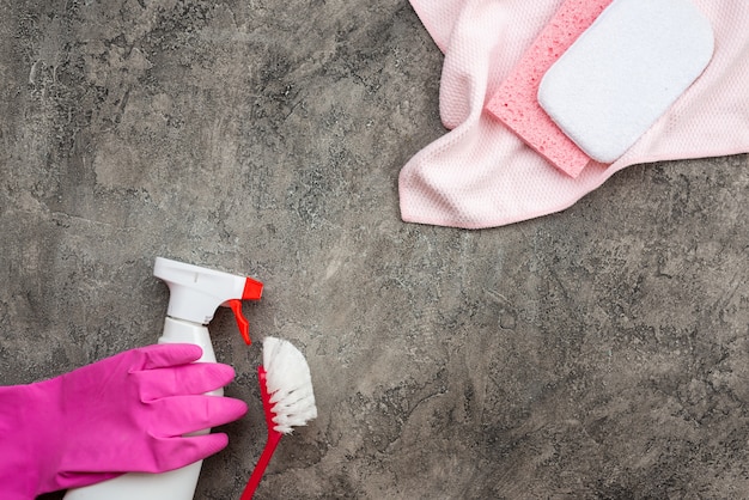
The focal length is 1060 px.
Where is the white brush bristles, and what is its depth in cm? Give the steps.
Pixel: (287, 385)
Endpoints: (278, 339), (297, 426)
Span in the image = sqrt((297 - 278)^2 + (426 - 339)^2) = 89 px
Real span: about 8.3 cm
Distance = focal length * real span / span in the image = 1060 * 8.3 / 89 = 98.9 cm
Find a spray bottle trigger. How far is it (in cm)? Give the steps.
Pixel: (241, 319)
Endpoints: (232, 299), (249, 343)
Span in the image = sqrt((249 - 232)^2 + (343 - 299)^2) = 47 px
Real span: about 4.4 cm
Distance = focal length * real span / span in the image = 1060 * 4.4 / 47 = 99.2 cm
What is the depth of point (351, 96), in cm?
102.5
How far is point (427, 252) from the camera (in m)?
1.027
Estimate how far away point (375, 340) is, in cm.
103.2
